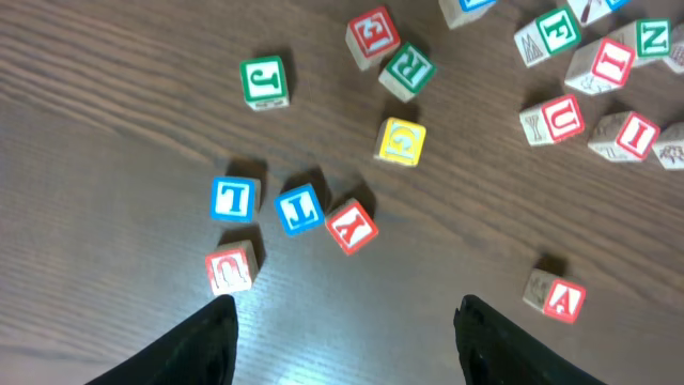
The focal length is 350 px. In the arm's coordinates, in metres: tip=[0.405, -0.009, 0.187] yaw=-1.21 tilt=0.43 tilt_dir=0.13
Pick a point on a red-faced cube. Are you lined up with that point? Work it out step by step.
Red-faced cube: at (350, 225)
Going straight down, the gripper lands at: (321, 228)
Gap right in the image: about 0.022 m
Gap up in the image: about 0.004 m
Image right, in the arm's axes = (cos(yaw), sin(yaw)) = (cos(-1.21), sin(-1.21)) = (0.353, -0.936)
Image up, in the arm's axes = (-sin(yaw), cos(yaw)) = (0.936, 0.353)
Move = gap right * image right + gap up * image up = 0.022 * (0.353, -0.936) + 0.004 * (0.936, 0.353) = (0.012, -0.019) m
New position = tip + move = (0.405, -0.009) + (0.012, -0.019) = (0.417, -0.028) m
Distance to move = sqrt(0.012^2 + (-0.019)^2) = 0.022 m
Lined up (within 0.02 m)? 0.022 >= 0.02, so no
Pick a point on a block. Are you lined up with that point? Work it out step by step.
Block: at (374, 41)
Going straight down, the gripper lands at: (321, 228)
Gap right in the image: about 0.038 m
Gap up in the image: about 0.138 m
Image right, in the arm's axes = (cos(yaw), sin(yaw)) = (cos(-1.21), sin(-1.21)) = (0.353, -0.936)
Image up, in the arm's axes = (-sin(yaw), cos(yaw)) = (0.936, 0.353)
Move = gap right * image right + gap up * image up = 0.038 * (0.353, -0.936) + 0.138 * (0.936, 0.353) = (0.143, 0.013) m
New position = tip + move = (0.405, -0.009) + (0.143, 0.013) = (0.548, 0.004) m
Distance to move = sqrt(0.143^2 + 0.013^2) = 0.144 m
Lined up (within 0.02 m)? 0.144 >= 0.02, so no
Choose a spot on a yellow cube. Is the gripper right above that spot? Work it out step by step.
Yellow cube: at (402, 134)
Going straight down, the gripper lands at: (321, 228)
Gap right in the image: about 0.060 m
Gap up in the image: about 0.071 m
Image right, in the arm's axes = (cos(yaw), sin(yaw)) = (cos(-1.21), sin(-1.21)) = (0.353, -0.936)
Image up, in the arm's axes = (-sin(yaw), cos(yaw)) = (0.936, 0.353)
Move = gap right * image right + gap up * image up = 0.060 * (0.353, -0.936) + 0.071 * (0.936, 0.353) = (0.088, -0.031) m
New position = tip + move = (0.405, -0.009) + (0.088, -0.031) = (0.493, -0.040) m
Distance to move = sqrt(0.088^2 + (-0.031)^2) = 0.093 m
Lined up (within 0.02 m)? 0.093 >= 0.02, so no
